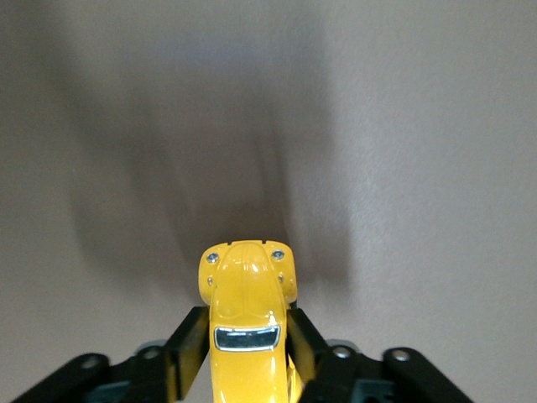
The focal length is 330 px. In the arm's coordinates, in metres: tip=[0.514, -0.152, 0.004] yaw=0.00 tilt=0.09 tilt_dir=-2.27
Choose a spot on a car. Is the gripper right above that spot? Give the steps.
Car: pixel (247, 322)
Going straight down, the gripper lands at: (249, 321)
Offset right in the image ~ 0.003 m
Offset up in the image ~ 0.017 m
Image right, in the arm's axes = (cos(yaw), sin(yaw)) = (cos(0.00), sin(0.00)) = (1.000, 0.000)
Image up, in the arm's axes = (-sin(yaw), cos(yaw)) = (0.000, 1.000)
Move = offset right * image right + offset up * image up = 0.003 * (1.000, 0.000) + 0.017 * (0.000, 1.000) = (0.003, 0.017) m
New position = tip + move = (0.514, -0.152) + (0.003, 0.017) = (0.517, -0.135) m
Length of the move = sqrt(0.003**2 + 0.017**2) = 0.017 m
Lined up (within 0.02 m)? 0.017 < 0.02, so yes
